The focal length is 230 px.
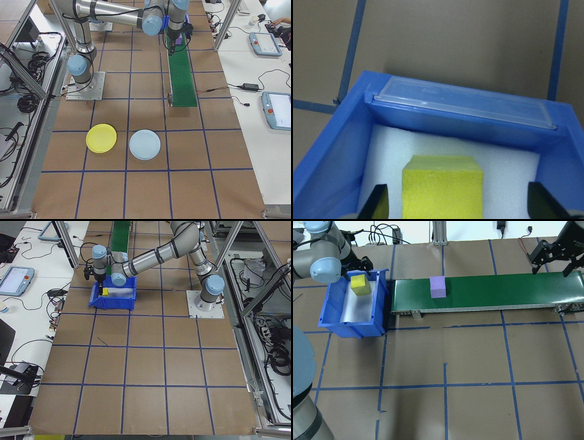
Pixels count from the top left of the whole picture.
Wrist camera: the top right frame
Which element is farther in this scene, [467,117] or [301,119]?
[301,119]

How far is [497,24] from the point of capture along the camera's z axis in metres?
0.271

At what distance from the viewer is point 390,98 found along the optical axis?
0.197 metres

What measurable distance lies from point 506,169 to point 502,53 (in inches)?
5.21

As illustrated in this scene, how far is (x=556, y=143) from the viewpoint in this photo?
20.0 cm

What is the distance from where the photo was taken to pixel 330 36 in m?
0.275

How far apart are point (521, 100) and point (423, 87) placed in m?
0.093

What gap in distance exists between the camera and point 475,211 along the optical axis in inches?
6.43

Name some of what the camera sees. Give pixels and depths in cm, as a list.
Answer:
- yellow block [442,190]: 16.5 cm

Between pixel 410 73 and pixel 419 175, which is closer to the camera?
pixel 419 175

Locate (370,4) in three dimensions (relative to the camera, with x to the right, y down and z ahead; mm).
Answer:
(-83, -128, 277)

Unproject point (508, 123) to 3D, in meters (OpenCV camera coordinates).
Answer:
(0.059, 0.012, 0.193)

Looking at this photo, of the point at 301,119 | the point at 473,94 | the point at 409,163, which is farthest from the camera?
the point at 301,119

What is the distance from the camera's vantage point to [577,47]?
0.875ft

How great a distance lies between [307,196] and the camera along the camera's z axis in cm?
13.9

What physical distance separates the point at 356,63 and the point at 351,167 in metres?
0.132

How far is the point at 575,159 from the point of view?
0.572 feet

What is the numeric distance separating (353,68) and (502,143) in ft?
0.622
